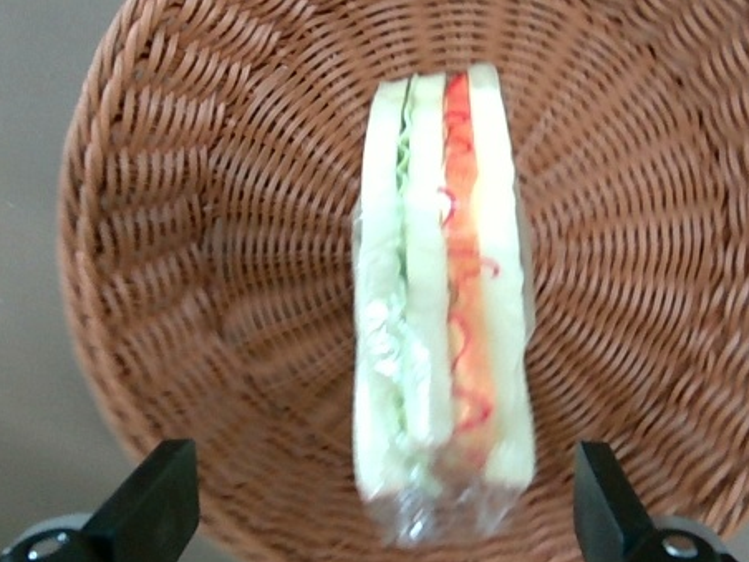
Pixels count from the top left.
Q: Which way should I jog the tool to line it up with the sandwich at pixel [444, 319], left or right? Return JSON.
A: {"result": "right"}
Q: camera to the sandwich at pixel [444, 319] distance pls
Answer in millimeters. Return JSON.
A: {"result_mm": 180}
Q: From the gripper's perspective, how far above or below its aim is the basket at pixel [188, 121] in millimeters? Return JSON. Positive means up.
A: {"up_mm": 85}
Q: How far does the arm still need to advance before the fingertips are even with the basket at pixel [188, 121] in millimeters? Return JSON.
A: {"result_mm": 102}
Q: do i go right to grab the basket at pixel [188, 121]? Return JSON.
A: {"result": false}
